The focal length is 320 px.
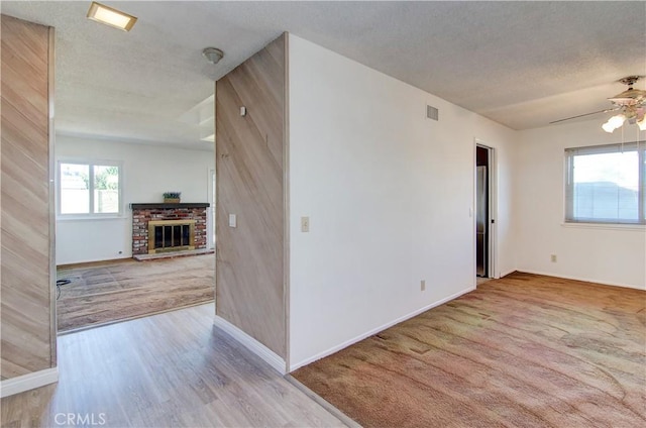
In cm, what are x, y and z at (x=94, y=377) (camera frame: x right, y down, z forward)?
(-167, 119, 232)

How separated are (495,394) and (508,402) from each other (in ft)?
0.30

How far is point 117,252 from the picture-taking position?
6.82 m

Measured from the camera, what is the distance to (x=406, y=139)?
133 inches

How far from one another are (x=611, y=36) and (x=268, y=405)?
141 inches

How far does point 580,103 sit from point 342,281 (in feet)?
12.6

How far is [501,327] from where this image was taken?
126 inches

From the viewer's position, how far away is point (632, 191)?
4.60 meters

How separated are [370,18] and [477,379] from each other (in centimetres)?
263

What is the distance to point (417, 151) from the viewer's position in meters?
3.53

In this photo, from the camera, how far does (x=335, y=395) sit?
2.10m

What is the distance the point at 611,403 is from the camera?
79.3 inches

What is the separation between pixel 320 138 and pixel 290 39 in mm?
746

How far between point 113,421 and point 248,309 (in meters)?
1.17

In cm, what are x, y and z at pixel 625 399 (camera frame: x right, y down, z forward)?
(195, 120, 205)

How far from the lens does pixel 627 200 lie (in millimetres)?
4648

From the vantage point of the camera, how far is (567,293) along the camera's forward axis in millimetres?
4383

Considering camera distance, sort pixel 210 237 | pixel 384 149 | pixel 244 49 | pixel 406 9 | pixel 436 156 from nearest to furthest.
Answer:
pixel 406 9
pixel 244 49
pixel 384 149
pixel 436 156
pixel 210 237

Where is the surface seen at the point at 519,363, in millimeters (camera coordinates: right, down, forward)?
(1545, 1180, 2502)

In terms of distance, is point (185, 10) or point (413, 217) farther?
point (413, 217)

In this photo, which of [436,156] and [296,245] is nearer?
[296,245]

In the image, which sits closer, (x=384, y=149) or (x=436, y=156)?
(x=384, y=149)

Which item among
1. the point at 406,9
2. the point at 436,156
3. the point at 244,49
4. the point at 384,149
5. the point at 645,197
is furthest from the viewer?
the point at 645,197
